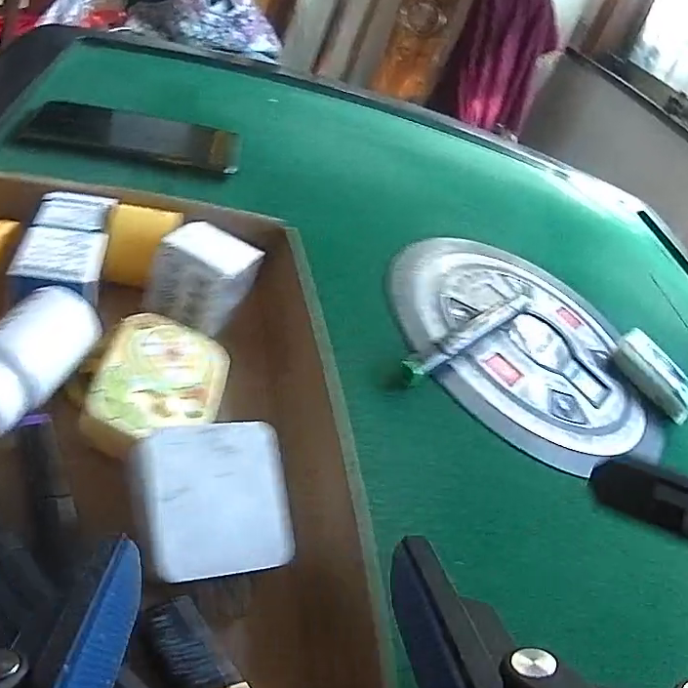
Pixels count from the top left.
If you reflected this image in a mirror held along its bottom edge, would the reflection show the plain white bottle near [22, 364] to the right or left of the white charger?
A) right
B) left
B
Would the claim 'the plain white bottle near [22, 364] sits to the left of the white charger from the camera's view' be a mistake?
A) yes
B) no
B
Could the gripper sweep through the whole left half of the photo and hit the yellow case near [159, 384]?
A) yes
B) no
A
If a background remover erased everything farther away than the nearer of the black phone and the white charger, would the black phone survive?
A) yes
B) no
B
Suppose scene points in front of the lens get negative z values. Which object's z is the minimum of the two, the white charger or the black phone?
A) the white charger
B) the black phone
B
